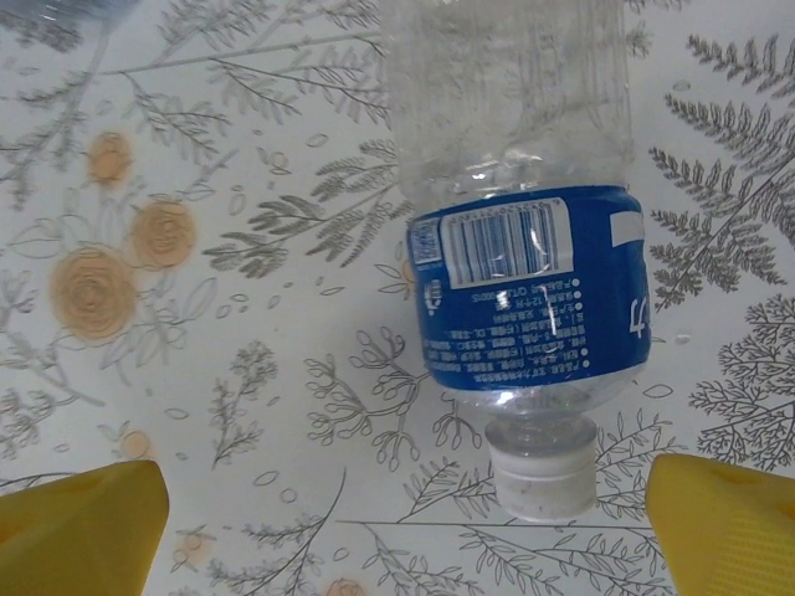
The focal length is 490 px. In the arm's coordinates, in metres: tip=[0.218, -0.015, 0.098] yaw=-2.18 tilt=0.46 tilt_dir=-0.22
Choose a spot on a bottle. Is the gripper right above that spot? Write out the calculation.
Bottle: at (509, 96)
Going straight down, the gripper lands at: (447, 391)
Offset right in the picture ≈ 0.024 m
Offset up in the picture ≈ 0.105 m
Picture right, in the arm's axes = (cos(yaw), sin(yaw)) = (cos(-2.18), sin(-2.18)) = (-0.572, -0.820)
Picture up, in the arm's axes = (-sin(yaw), cos(yaw)) = (0.820, -0.572)
Move = offset right × picture right + offset up × picture up = 0.024 × (-0.572, -0.820) + 0.105 × (0.820, -0.572) = (0.072, -0.080) m
Goal = tip + move = (0.218, -0.015) + (0.072, -0.080) = (0.290, -0.095) m
Length of the move = √(0.072² + (-0.080)²) = 0.108 m
Lined up (within 0.02 m)? 0.108 ≥ 0.02, so no
